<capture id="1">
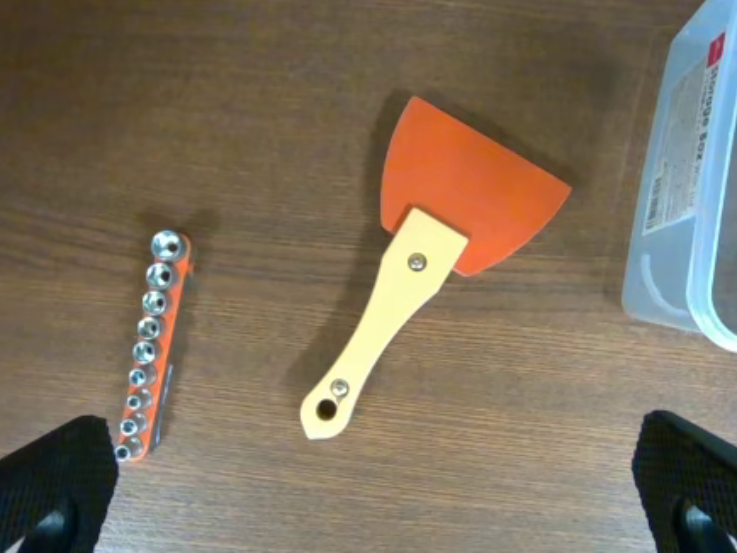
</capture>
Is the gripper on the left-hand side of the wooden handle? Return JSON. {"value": true}
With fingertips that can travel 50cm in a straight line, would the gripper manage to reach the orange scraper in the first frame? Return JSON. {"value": true}
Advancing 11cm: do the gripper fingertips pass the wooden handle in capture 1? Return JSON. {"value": false}
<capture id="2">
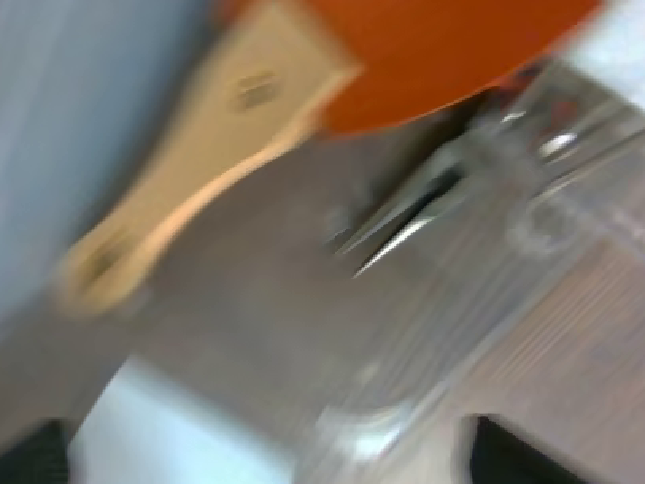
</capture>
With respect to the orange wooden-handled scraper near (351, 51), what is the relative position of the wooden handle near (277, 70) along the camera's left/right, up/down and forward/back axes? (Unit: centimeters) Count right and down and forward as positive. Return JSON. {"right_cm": -2.1, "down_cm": 0.3, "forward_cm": 0.7}
